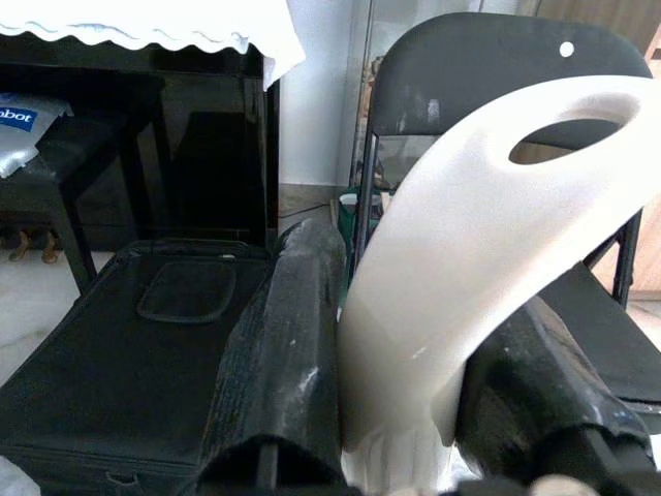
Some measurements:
What distance separates pixel x=83, y=273 from the camera?
1) 82.7 centimeters
2) 14.8 centimeters
3) 26.3 centimeters
4) 46.6 centimeters
Answer:
1)
If you measured straight from pixel x=448, y=468 to pixel x=441, y=456 with a ruler, what would you get (centimeters)?
Answer:
0.3 centimeters.
Which is farther from the spot the photo was taken from, pixel x=150, y=26 or pixel x=193, y=119?
1) pixel x=150, y=26
2) pixel x=193, y=119
Answer:
2)
Estimate the distance from the camera to pixel x=448, y=468.
1) 13.5 centimeters
2) 6.8 centimeters
Answer:
2)
camera to pixel x=284, y=257 distance pls
1) 13.0 centimeters
2) 23.5 centimeters
3) 42.6 centimeters
4) 7.2 centimeters
Answer:
4)
